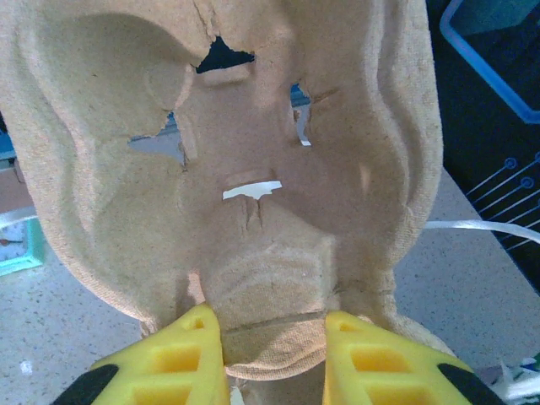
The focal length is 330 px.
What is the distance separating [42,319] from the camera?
1.210ft

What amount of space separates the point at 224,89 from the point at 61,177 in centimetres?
6.3

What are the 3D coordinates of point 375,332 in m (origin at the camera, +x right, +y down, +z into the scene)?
(0.024, 0.029, 0.075)

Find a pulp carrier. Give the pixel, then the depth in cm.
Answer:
(354, 126), 9.1 cm

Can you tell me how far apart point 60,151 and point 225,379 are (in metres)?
0.066

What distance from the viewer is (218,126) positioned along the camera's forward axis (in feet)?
0.399

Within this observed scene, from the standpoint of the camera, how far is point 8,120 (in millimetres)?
76

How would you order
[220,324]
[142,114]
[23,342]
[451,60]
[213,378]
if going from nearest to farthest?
[213,378] < [220,324] < [142,114] < [23,342] < [451,60]

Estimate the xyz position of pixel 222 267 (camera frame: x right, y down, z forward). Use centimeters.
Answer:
(-1.3, 1.7, 9.0)

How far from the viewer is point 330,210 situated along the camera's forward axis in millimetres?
102

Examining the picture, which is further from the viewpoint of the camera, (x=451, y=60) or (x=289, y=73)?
(x=451, y=60)

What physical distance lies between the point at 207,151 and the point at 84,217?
0.165 ft

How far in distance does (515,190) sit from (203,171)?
0.557 metres

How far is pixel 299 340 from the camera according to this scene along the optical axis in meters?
0.088

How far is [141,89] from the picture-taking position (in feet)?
0.340

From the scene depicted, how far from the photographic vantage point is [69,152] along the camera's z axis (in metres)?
0.082

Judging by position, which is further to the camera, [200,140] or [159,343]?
[200,140]

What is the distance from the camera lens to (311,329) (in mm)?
88
